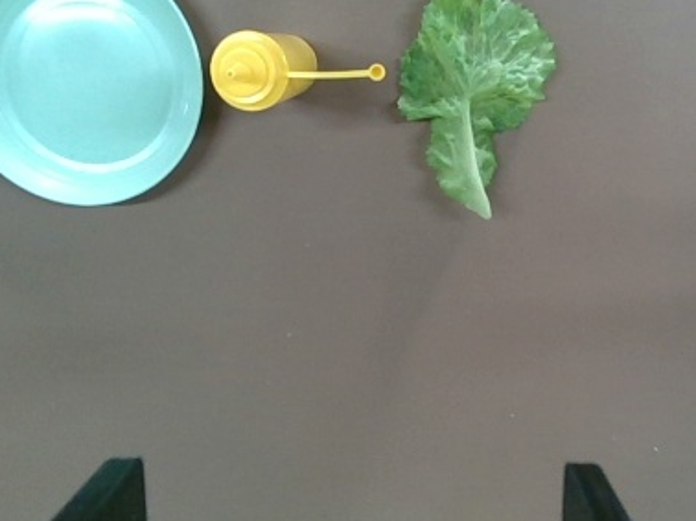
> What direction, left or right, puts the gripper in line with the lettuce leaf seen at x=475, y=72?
right
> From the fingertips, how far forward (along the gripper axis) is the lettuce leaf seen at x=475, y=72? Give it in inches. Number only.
15.7
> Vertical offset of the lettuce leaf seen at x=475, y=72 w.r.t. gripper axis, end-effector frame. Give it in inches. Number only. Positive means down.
-5.0
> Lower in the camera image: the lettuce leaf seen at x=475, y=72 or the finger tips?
the finger tips
